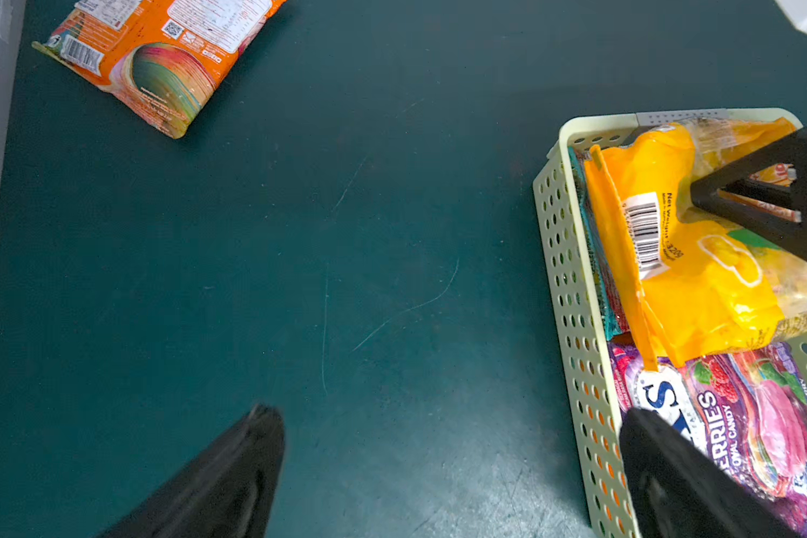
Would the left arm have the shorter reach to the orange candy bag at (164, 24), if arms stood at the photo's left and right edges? yes
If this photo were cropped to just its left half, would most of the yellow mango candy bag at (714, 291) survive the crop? no
